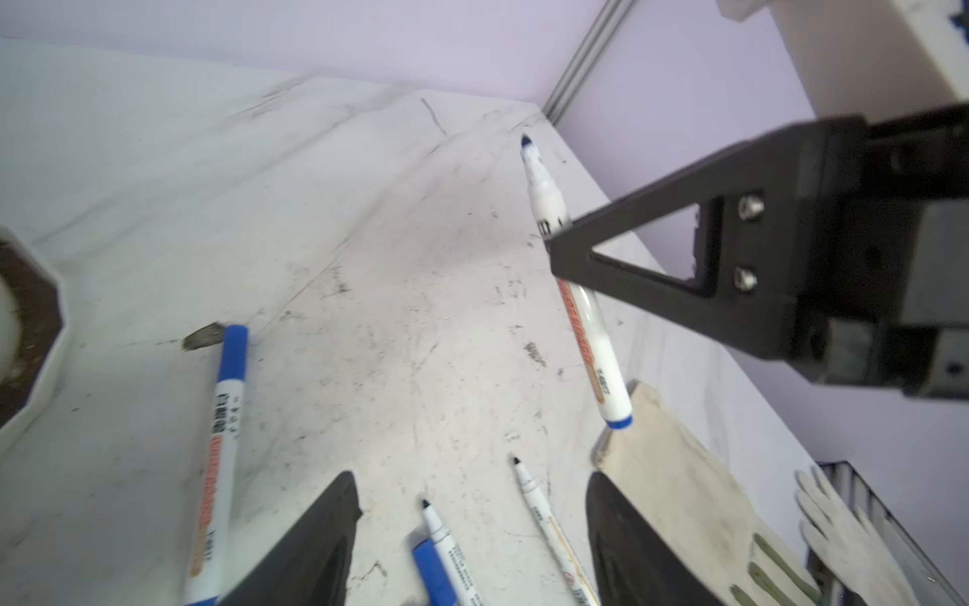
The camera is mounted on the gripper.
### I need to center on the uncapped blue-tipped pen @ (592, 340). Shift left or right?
right

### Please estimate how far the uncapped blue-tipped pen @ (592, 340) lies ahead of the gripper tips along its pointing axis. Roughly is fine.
approx. 2 inches

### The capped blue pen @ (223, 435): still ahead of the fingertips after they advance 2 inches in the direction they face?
yes

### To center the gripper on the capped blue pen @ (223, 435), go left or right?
left

